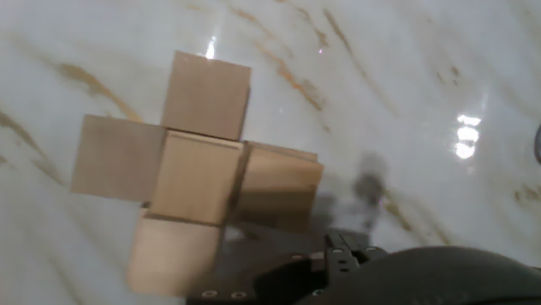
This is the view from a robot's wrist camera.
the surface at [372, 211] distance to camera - 38 centimetres
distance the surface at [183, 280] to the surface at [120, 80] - 19 centimetres
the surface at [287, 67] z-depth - 36 centimetres
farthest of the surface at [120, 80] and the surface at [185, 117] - the surface at [120, 80]
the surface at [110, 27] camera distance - 34 centimetres
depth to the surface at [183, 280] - 25 centimetres
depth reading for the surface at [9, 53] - 33 centimetres
